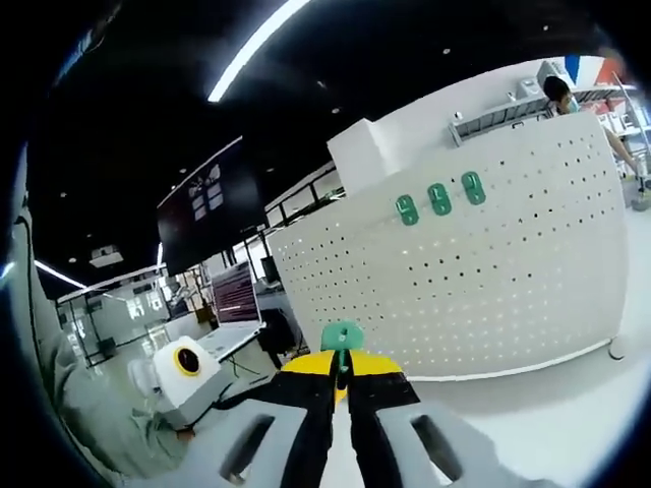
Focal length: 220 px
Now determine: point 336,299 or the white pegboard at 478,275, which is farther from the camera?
point 336,299
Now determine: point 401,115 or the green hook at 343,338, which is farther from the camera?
point 401,115
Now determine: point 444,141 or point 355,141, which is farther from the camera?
point 355,141
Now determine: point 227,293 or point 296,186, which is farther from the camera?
point 296,186
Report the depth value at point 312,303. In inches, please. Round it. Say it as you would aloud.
eighteen inches
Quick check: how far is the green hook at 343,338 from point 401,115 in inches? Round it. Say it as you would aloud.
one hundred twenty-two inches
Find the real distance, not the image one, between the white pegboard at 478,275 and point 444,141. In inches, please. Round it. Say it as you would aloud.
one hundred three inches
